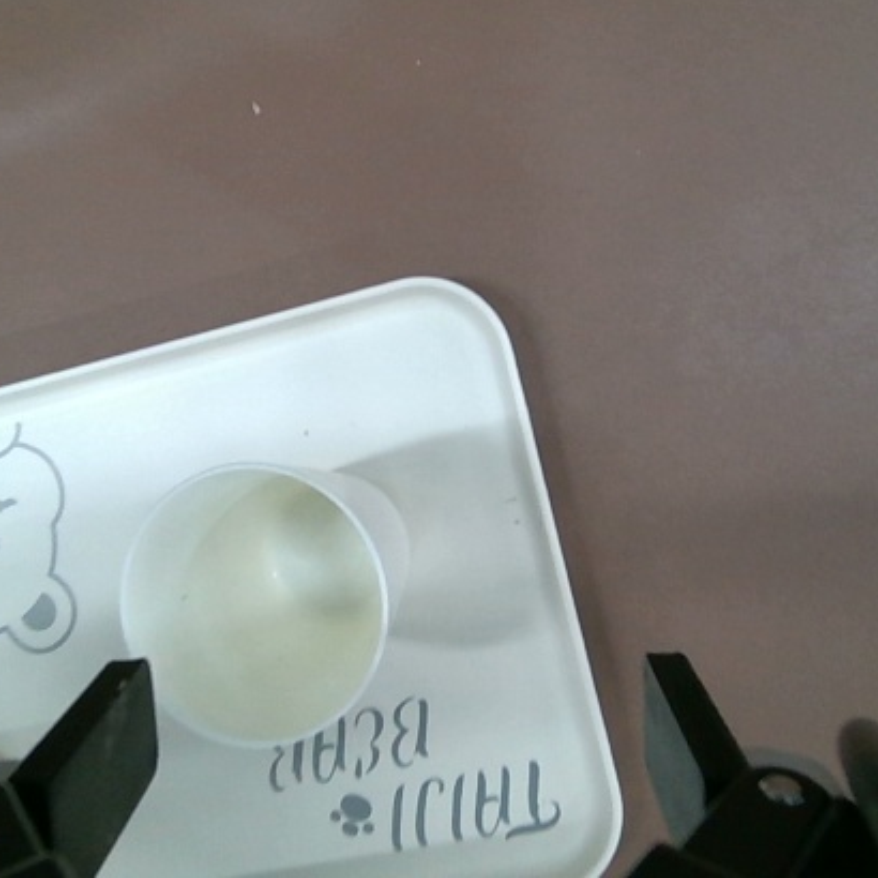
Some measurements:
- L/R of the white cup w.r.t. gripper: Left.
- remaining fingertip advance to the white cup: 14.4 cm.
